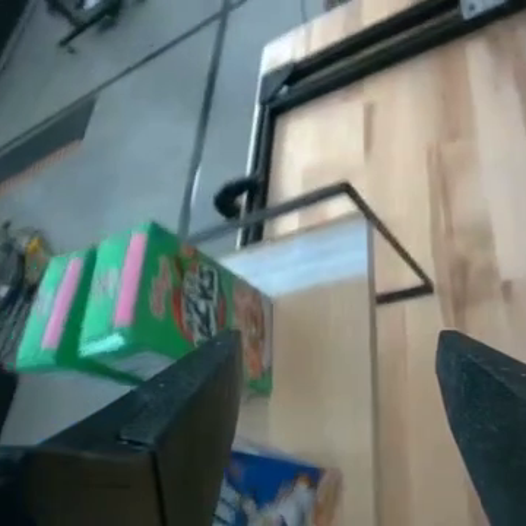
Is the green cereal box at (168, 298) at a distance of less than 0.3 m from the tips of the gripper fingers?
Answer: Yes
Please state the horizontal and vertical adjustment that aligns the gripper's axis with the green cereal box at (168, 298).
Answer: Left: 0.081 m, then down: 0.049 m
